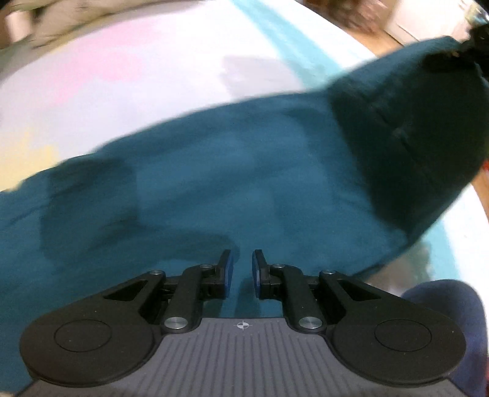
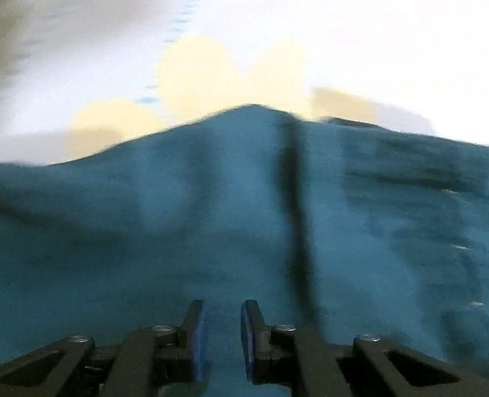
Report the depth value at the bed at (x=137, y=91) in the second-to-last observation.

About 24.3 centimeters from the camera.

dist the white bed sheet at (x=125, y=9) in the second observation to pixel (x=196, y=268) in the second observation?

33.1 centimeters or so.

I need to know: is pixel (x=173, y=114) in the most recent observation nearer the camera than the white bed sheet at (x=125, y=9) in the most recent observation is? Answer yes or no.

Yes.

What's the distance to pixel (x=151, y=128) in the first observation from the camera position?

21.6 centimeters.

